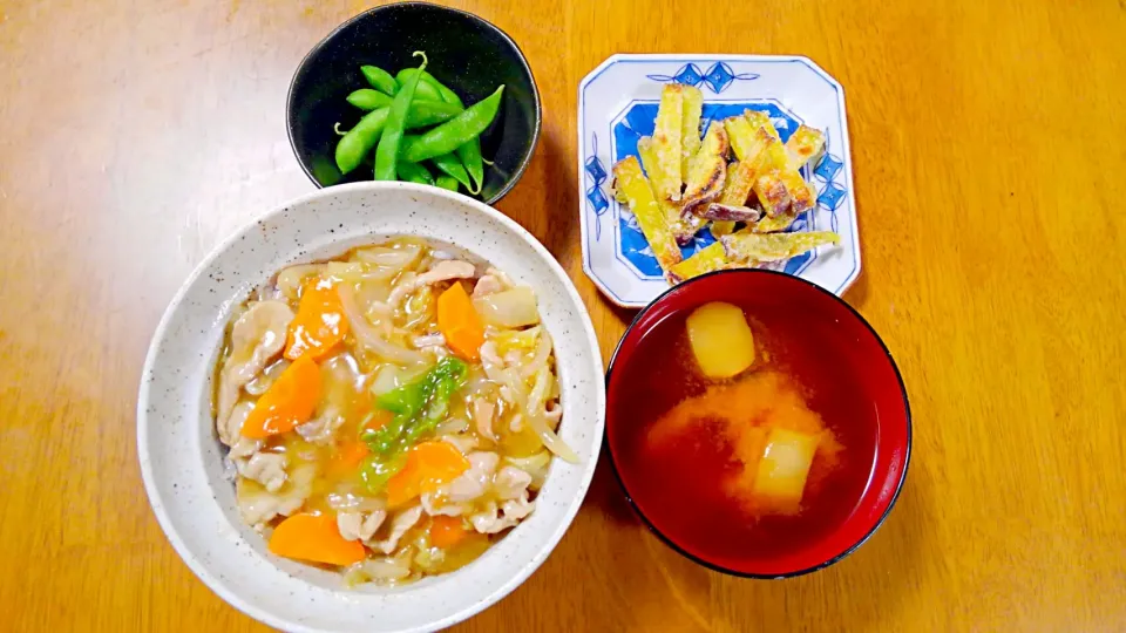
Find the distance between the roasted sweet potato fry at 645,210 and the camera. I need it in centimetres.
43.9 cm.
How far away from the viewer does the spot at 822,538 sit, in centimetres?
37.1 cm.
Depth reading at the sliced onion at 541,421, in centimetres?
36.3 cm.
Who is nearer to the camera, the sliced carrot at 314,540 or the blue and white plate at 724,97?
The sliced carrot.
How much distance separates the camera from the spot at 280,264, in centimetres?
37.2 cm.
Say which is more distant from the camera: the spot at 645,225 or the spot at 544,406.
The spot at 645,225.
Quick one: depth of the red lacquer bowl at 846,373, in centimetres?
38.3 cm.
